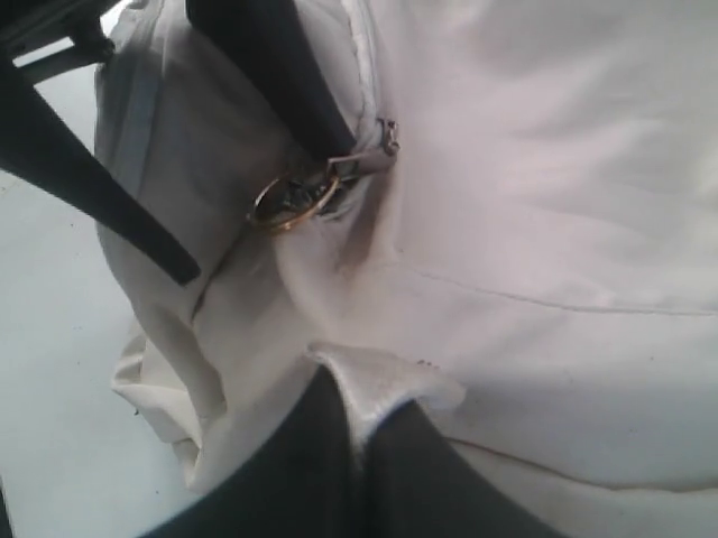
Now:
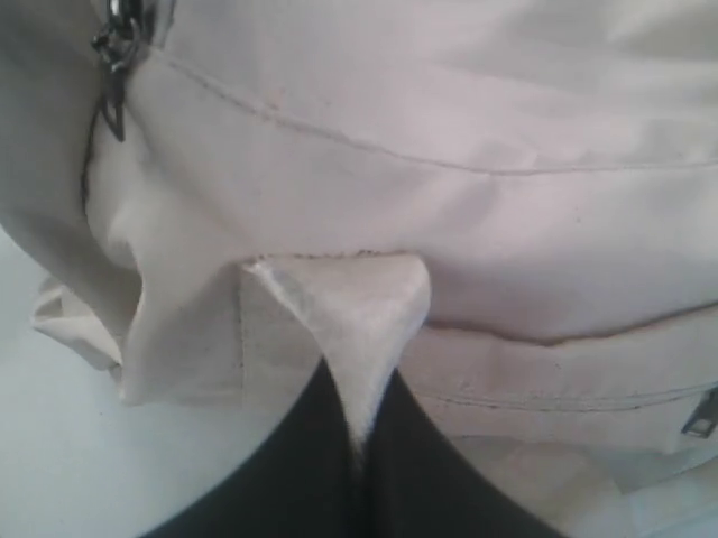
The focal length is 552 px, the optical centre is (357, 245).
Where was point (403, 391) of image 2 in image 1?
on the gripper
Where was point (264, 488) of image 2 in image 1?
on the gripper
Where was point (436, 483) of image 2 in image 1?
on the gripper
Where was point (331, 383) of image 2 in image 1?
on the gripper
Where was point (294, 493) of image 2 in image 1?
on the gripper
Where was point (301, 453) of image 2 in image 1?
on the gripper
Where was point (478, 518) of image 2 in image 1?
on the gripper
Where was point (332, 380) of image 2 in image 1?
on the gripper
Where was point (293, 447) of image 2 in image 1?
on the gripper
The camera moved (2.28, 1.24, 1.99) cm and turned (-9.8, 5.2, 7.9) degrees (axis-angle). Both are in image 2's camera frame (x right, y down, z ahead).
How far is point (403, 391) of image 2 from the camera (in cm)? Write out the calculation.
Same point in image 1: it moves with the camera, so can't triangulate
Depth ≈ 9.7 cm
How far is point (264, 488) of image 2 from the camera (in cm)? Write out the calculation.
Same point in image 1: it moves with the camera, so can't triangulate
Depth ≈ 6.8 cm
